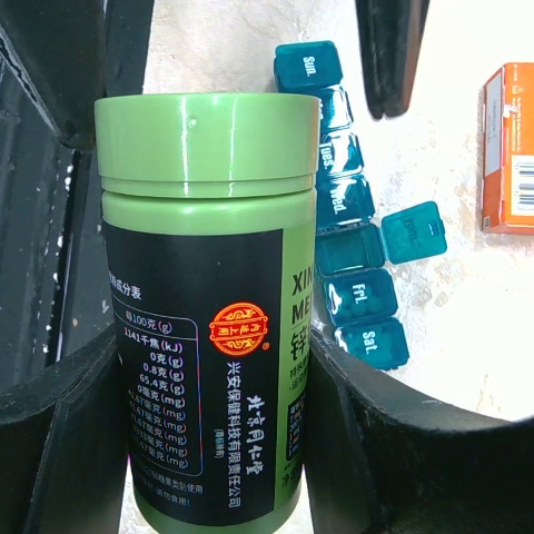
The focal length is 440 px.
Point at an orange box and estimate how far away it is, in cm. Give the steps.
Pixel: (524, 200)
Endpoints: (523, 63), (523, 234)
Apparent span = 234 - 63 = 171 px
Real span ≈ 10.1 cm
Depth = focal length * real span / apparent span = 440 * 10.1 / 171 = 26.0 cm
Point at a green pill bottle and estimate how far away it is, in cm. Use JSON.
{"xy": [207, 175], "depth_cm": 7.9}
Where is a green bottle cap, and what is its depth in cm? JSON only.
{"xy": [223, 145], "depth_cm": 7.8}
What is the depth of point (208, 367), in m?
0.09
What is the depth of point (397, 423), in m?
0.06
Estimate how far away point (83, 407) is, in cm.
8.5
